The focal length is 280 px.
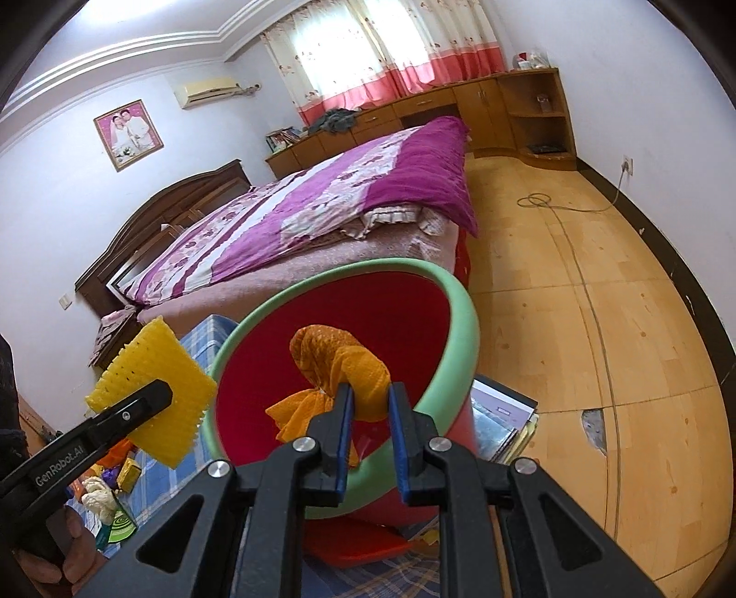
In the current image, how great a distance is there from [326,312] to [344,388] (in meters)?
0.218

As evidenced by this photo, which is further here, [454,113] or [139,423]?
[454,113]

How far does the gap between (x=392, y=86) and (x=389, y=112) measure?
1.267 feet

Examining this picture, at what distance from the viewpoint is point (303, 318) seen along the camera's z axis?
320 millimetres

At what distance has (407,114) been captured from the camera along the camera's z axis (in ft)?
7.273

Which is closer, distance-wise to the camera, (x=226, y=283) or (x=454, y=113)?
(x=226, y=283)

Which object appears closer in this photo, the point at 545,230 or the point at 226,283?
the point at 226,283

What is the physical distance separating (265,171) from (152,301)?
234.6cm

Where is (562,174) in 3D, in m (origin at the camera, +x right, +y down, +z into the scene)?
(1.403, -1.054, 1.491)

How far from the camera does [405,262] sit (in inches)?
9.99

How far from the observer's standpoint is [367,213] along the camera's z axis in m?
0.589

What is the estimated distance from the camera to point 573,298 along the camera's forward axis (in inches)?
31.69

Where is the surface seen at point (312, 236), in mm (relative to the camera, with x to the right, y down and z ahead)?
(-145, -213, 693)

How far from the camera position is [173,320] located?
1.135 meters

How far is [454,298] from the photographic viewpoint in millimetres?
177

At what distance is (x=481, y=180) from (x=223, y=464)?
2.265 metres

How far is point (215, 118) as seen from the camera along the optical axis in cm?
221.9

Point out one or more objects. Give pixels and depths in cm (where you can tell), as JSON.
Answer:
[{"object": "yellow net", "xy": [182, 383]}, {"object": "crumpled orange bag", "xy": [341, 363], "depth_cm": 12.2}]
